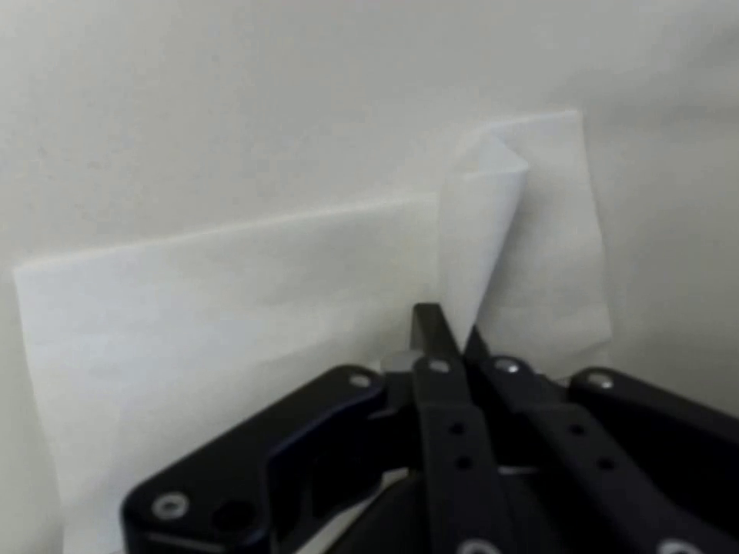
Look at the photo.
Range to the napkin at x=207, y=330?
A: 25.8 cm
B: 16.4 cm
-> B
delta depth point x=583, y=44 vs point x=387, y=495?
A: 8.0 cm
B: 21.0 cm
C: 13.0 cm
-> A
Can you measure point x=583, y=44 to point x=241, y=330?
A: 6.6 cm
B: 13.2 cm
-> B
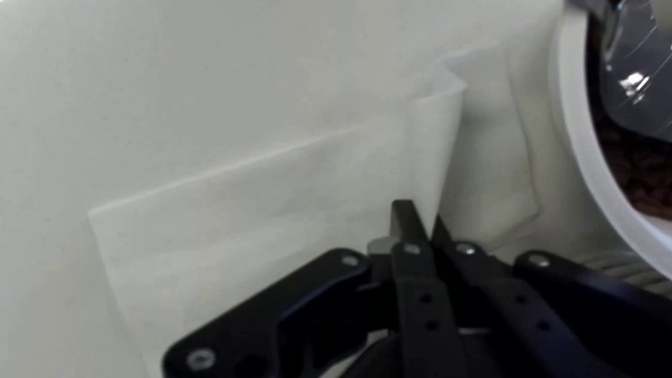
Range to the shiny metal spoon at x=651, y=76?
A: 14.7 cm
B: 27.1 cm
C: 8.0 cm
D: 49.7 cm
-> A
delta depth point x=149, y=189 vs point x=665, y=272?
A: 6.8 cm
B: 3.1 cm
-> B
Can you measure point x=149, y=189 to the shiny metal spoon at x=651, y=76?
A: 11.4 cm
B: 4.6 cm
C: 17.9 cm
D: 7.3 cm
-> C
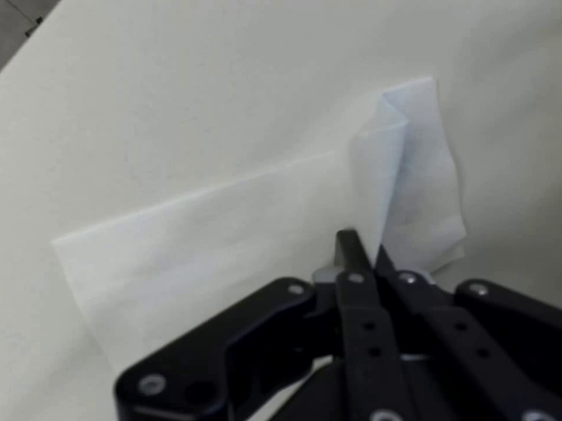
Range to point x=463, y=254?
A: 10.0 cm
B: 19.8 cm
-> B
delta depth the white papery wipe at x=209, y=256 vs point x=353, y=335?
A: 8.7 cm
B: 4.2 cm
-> A
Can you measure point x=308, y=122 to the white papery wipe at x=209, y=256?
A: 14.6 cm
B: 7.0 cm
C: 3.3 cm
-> B
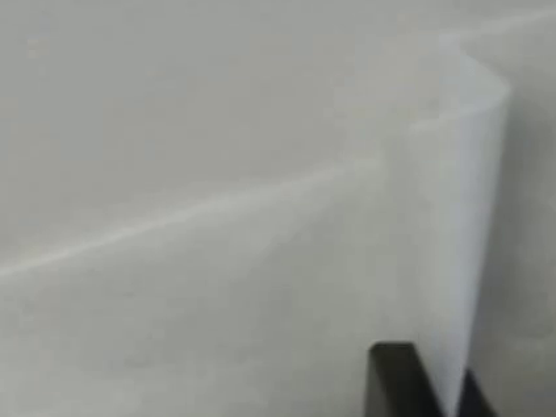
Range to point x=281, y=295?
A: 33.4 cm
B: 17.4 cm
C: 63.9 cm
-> B
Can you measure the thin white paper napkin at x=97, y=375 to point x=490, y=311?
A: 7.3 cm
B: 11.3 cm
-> A
